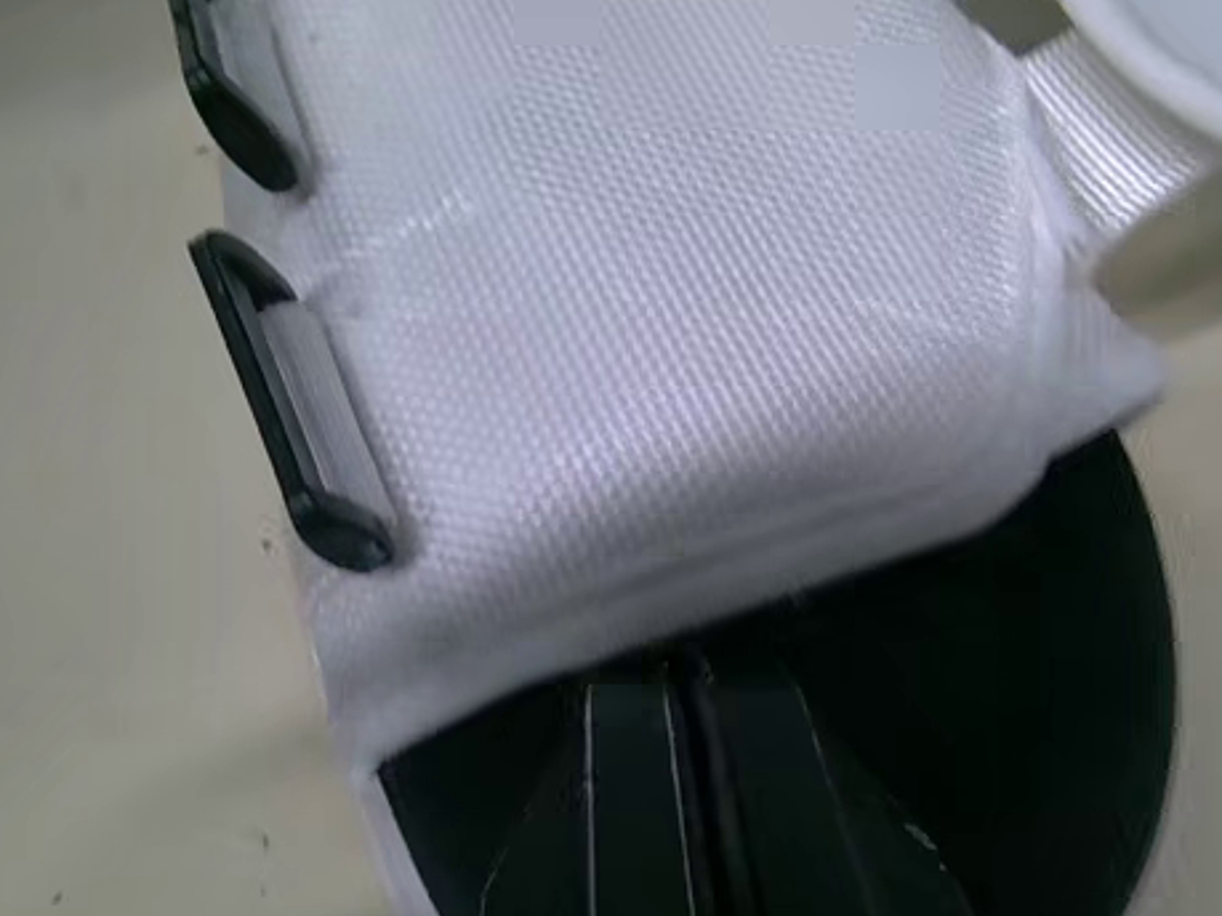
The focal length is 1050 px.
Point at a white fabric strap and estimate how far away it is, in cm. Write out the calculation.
Pixel: (1127, 158)
Endpoints: (1041, 49), (1161, 212)
Size in the image = √((1161 - 1041)² + (212 - 49)²) = 202 px
True size ≈ 2.2 cm
Depth = focal length × true size / size in the image = 1050 × 2.2 / 202 = 11.4 cm
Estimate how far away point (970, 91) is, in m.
0.101
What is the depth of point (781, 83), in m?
0.101
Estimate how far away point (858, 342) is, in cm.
8.6
